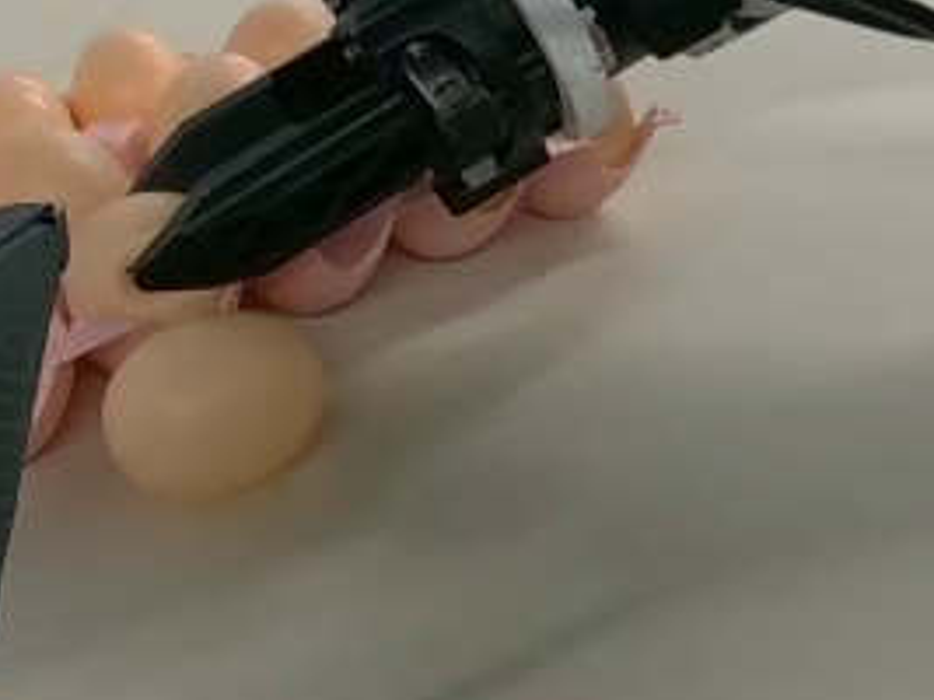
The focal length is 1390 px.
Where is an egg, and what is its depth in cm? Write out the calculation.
Position in the image: (211, 411)
Opposite edges: (105, 436), (322, 382)
Span in the image = √((322 − 105)² + (436 − 382)²) = 224 px
Real span ≈ 4.9 cm
Depth = focal length × real span / span in the image = 1390 × 4.9 / 224 = 30.4 cm
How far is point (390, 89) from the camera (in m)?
0.305
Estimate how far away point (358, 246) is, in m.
0.340
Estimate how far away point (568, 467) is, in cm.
31.3
